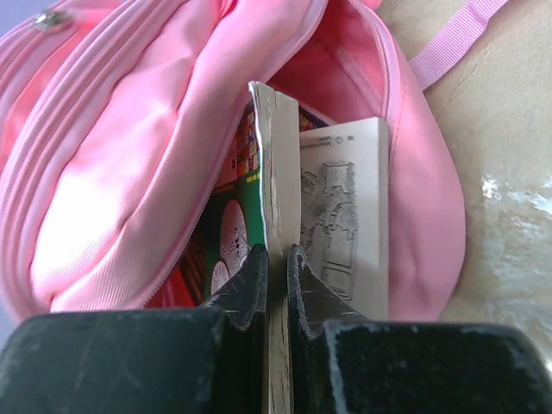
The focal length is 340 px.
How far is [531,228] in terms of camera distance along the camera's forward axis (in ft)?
0.640

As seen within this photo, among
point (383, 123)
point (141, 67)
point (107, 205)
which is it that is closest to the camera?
point (107, 205)

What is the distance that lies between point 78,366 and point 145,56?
0.153 metres

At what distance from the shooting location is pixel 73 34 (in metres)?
0.161

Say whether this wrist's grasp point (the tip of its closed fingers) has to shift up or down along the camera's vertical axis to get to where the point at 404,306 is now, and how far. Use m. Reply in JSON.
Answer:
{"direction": "down", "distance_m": 0.036}

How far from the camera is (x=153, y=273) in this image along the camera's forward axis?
0.140m

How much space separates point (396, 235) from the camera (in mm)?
194

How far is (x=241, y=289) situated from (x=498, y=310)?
184mm

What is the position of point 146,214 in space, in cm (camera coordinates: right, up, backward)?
(-5.3, -0.1, -13.1)

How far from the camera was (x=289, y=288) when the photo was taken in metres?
0.097

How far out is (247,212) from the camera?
6.18 inches

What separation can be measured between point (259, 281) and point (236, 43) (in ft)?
0.363

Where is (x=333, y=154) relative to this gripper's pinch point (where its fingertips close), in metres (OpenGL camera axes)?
(0.028, 0.049, -0.033)

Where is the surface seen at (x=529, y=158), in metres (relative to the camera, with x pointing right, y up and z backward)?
(0.146, 0.032, -0.199)

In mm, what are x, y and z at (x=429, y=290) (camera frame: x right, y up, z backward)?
(84, -45, -195)

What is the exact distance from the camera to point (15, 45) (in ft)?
0.498

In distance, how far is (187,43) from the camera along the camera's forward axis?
15.1cm

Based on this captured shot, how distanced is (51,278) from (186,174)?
67 millimetres

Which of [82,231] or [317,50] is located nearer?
[82,231]

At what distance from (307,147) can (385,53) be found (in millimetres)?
83

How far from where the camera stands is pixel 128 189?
12.9 centimetres

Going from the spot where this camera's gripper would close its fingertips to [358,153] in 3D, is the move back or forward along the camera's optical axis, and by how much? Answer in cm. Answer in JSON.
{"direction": "forward", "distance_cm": 2.5}

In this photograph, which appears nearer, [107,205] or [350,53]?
[107,205]

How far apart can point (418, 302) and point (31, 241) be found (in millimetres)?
194

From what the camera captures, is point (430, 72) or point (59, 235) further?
point (430, 72)

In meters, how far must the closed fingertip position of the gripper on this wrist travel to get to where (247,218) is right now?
0.023

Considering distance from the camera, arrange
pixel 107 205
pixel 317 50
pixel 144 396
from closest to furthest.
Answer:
pixel 144 396 < pixel 107 205 < pixel 317 50
